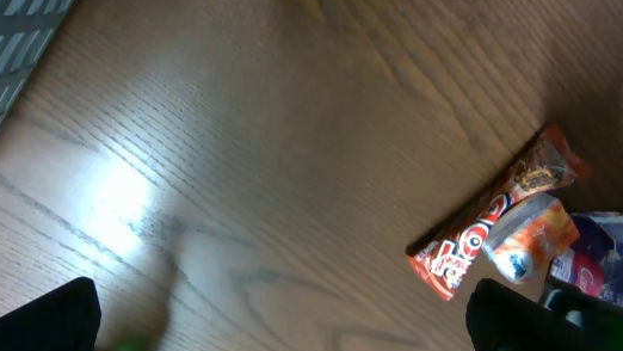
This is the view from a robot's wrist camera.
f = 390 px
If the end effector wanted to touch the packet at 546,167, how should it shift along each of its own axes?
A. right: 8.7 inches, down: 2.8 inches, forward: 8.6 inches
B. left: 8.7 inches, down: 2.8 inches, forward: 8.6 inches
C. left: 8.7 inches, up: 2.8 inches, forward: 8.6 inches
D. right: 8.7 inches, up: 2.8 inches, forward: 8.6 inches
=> A.
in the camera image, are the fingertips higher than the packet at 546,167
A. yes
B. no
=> B.
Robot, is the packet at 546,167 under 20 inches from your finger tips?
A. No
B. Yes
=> B.
